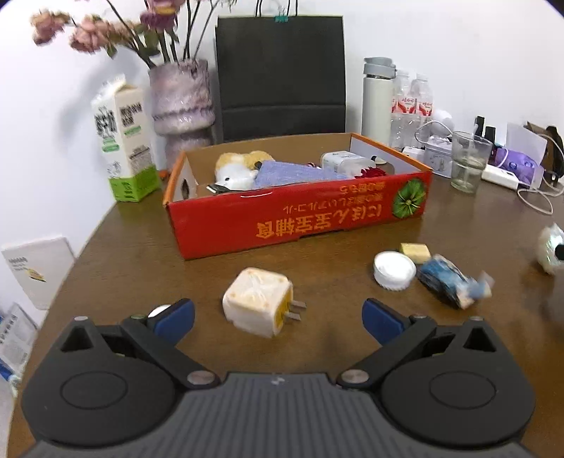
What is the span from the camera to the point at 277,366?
0.562 feet

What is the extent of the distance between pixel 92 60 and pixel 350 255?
0.70 m

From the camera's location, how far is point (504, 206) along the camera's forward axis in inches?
14.14

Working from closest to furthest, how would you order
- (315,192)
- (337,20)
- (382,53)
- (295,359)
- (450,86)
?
1. (295,359)
2. (315,192)
3. (337,20)
4. (382,53)
5. (450,86)

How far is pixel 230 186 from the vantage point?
1.142 ft

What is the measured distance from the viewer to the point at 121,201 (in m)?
0.43

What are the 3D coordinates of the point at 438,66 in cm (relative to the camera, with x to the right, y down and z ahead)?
(45.6, -48.6, 53.6)

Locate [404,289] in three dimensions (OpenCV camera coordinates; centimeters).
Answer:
(11.7, 5.1, 22.5)

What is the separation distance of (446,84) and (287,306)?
794mm

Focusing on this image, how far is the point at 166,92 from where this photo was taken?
0.40m

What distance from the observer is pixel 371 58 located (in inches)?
16.27

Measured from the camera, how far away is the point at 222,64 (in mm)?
409

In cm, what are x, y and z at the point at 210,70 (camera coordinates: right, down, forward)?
(-15.1, -36.0, 48.1)

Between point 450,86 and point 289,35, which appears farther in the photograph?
point 450,86

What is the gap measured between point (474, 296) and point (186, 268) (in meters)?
0.29

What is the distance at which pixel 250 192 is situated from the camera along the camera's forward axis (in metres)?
0.25

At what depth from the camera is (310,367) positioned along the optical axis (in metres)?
0.17

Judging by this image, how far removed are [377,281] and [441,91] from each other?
0.70 m

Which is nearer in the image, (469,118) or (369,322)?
(369,322)

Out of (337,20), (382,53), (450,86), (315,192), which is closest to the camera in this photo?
(315,192)

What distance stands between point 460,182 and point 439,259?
288 millimetres

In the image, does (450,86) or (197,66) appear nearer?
(197,66)

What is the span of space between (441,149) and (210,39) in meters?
0.55
